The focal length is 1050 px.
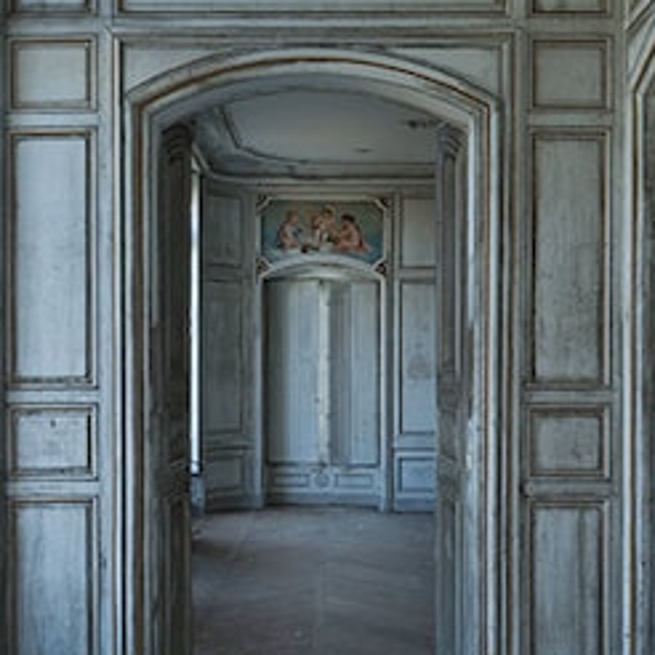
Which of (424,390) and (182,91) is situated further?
(424,390)

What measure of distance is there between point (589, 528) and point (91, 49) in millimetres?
2567

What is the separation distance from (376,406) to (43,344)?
289 inches

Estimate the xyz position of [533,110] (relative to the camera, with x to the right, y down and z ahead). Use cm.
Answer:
(77, -80, 393)

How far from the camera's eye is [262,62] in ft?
13.0

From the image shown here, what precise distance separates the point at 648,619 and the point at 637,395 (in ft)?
2.61

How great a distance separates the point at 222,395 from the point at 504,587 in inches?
275

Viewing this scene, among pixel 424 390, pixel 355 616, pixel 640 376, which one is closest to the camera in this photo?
pixel 640 376

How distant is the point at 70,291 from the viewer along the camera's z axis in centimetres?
388

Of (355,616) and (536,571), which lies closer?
(536,571)

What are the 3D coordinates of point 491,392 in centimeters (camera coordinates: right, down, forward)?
(61, 25, 390)

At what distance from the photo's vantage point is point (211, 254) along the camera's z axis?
10492 millimetres

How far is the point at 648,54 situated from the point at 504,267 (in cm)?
88

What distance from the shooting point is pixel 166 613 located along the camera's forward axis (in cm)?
413

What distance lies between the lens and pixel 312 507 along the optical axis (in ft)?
35.4

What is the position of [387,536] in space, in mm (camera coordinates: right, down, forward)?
(518, 1812, 8948)

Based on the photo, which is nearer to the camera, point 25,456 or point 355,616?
point 25,456

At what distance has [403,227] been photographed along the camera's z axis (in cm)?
1089

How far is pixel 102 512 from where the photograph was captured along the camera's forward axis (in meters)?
3.86

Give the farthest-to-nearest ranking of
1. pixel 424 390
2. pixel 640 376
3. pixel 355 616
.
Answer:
pixel 424 390 → pixel 355 616 → pixel 640 376

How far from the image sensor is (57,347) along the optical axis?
388cm

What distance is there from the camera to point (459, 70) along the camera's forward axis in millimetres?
3956

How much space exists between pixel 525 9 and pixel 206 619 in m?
3.79
